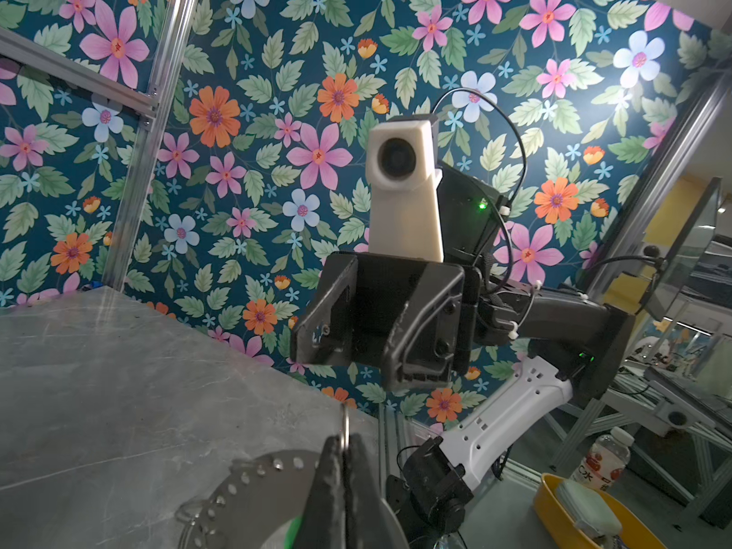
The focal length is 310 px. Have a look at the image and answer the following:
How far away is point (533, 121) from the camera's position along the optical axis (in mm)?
655

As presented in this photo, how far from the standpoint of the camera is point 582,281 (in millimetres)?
702

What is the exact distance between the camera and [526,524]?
0.623 meters

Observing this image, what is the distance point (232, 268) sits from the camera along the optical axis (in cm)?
73.0

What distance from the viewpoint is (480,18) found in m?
0.624

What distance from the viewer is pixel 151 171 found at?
688 millimetres

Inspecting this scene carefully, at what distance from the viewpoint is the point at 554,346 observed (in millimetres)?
437

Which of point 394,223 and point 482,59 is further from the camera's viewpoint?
point 482,59

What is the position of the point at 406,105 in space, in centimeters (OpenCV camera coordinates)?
(8.1, -33.1, 65.6)

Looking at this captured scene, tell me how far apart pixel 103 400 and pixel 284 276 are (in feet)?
1.296

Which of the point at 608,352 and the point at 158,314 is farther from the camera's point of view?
the point at 158,314

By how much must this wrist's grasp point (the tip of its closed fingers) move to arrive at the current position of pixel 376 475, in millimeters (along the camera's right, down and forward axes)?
(24, 295, 471)

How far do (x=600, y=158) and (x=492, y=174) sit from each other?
0.214 metres

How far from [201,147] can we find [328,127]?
296 mm

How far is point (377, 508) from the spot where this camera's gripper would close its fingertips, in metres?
0.028

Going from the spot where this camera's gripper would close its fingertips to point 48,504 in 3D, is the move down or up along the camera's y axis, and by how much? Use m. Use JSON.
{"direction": "down", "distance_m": 0.179}

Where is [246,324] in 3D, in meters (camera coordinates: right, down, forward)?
(-0.304, 0.119, 0.754)

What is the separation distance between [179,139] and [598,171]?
2.998 ft

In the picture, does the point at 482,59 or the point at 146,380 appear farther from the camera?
the point at 482,59

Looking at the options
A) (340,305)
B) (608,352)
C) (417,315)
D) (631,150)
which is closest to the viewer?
(417,315)

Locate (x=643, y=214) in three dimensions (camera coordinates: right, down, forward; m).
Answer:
(0.559, -0.112, 0.660)

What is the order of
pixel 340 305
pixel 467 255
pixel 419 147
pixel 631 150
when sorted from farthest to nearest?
pixel 631 150 → pixel 467 255 → pixel 340 305 → pixel 419 147

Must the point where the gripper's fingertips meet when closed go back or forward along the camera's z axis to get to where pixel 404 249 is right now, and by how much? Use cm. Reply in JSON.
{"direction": "forward", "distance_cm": 11.4}

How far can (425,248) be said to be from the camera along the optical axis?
20.3 centimetres

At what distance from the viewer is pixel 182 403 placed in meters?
0.495

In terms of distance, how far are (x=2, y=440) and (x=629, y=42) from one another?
1.145 metres

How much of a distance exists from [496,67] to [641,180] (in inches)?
14.51
